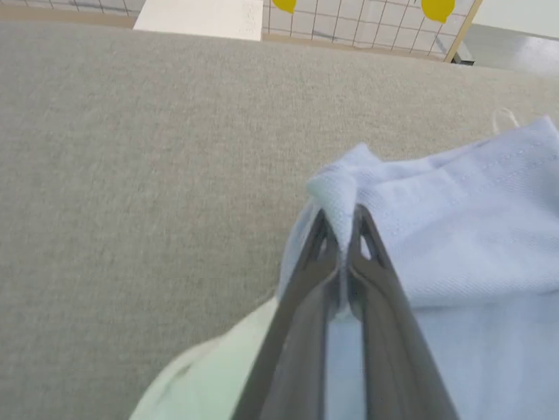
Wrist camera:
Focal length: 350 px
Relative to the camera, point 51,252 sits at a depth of 17.6 cm.
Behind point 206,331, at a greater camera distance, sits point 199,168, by 4.6 cm.
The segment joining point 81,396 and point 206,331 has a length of 5.1 cm.
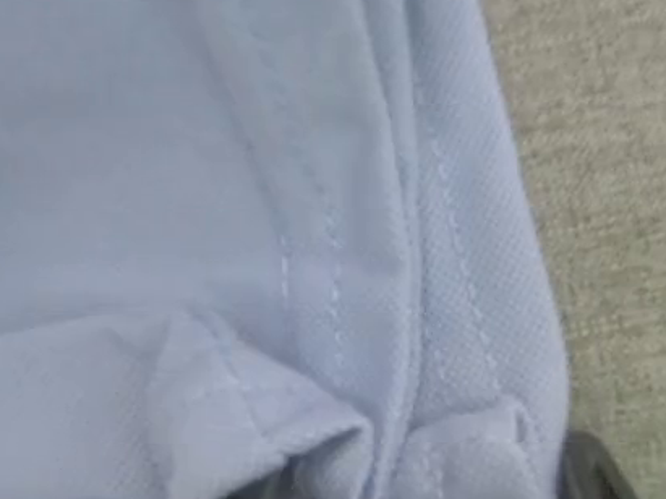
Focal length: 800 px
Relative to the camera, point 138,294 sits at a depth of 10.7 cm.
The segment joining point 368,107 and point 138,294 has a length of 3.8 cm.
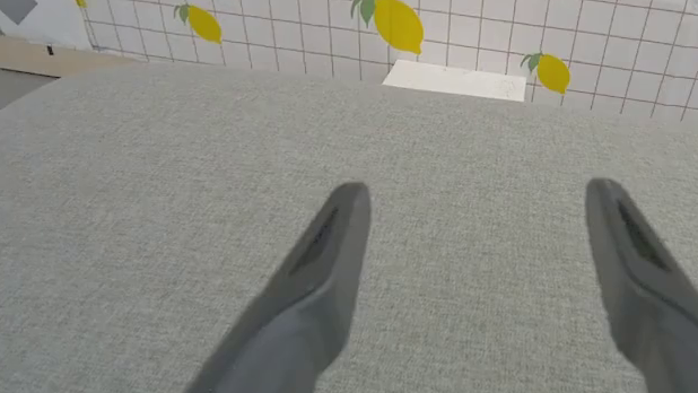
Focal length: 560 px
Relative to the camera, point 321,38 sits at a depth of 93.7 cm.
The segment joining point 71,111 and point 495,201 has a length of 27.9 cm.
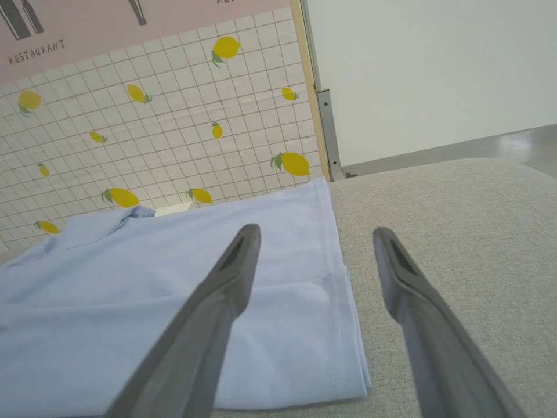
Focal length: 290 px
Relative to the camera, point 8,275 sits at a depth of 41.0 cm.
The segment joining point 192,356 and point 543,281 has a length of 25.9 cm.
